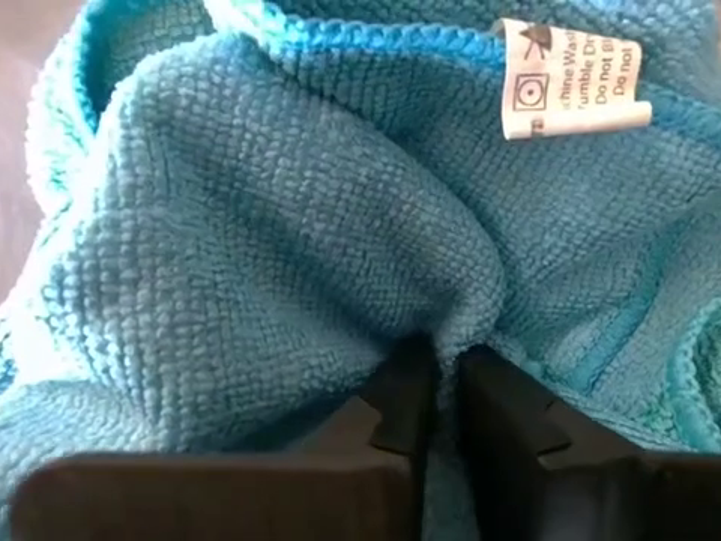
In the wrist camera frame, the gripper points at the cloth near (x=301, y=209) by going up.
